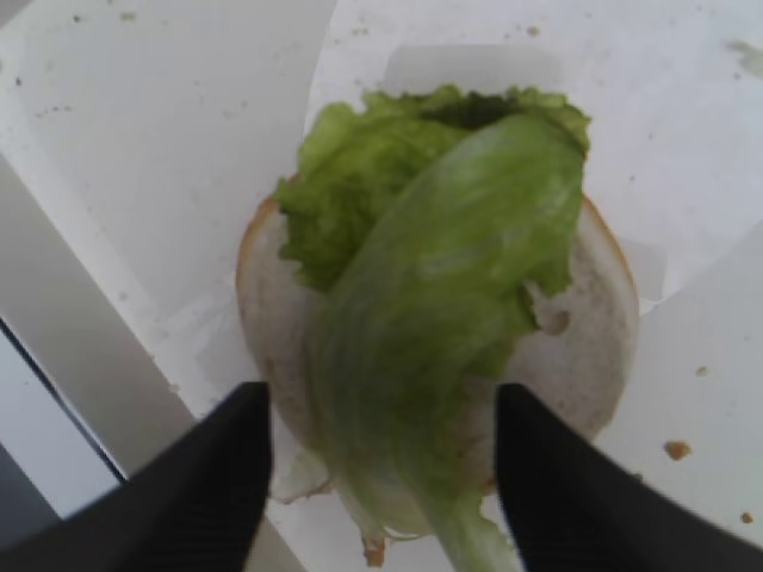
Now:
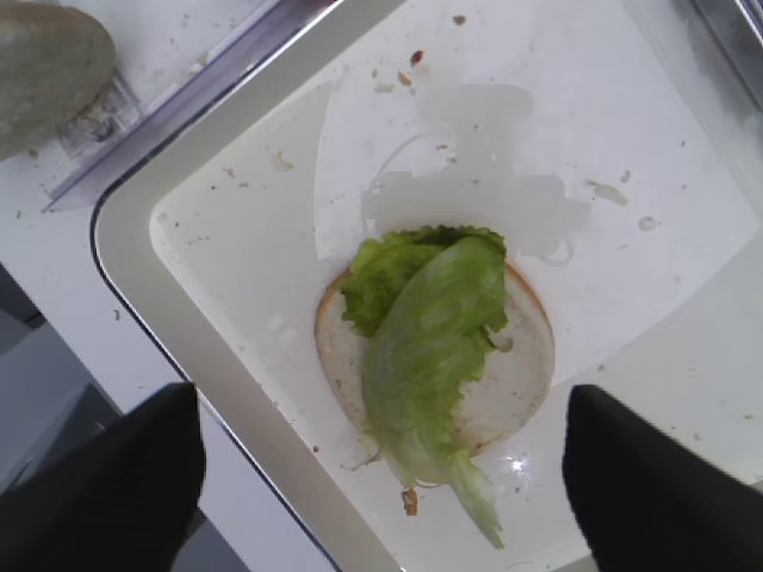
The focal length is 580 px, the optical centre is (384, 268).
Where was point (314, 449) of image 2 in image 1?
hidden
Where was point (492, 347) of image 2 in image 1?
[533, 326]
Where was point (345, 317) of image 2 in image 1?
[285, 254]
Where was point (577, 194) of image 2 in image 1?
[710, 65]
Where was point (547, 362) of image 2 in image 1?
[625, 358]
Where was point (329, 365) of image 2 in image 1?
[257, 334]
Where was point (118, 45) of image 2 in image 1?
out of view
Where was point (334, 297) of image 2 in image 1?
[269, 219]
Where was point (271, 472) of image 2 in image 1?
hidden
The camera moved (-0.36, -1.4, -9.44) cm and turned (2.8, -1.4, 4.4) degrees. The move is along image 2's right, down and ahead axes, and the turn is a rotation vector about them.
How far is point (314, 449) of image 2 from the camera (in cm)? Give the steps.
In image 1: hidden, so can't triangulate
Depth ≈ 26.6 cm
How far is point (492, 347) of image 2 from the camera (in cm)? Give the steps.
In image 1: (533, 326)
Lens distortion: small
Corrected for the turn = (533, 326) rotated by (-2.8, 1.4, -4.4) degrees = (554, 343)
Disparity in x = 554 − 492 = 62 px
Pixels from centre = 554 − 384 = 170 px
Depth = (focal length × move right − pixels from centre × move ahead) ÷ disparity = (580 × (-0.36) − 170 × (-9.44)) ÷ 62 = (-208.8 − (-1604.8)) ÷ 62 = 1396 ÷ 62 = 22.5 cm
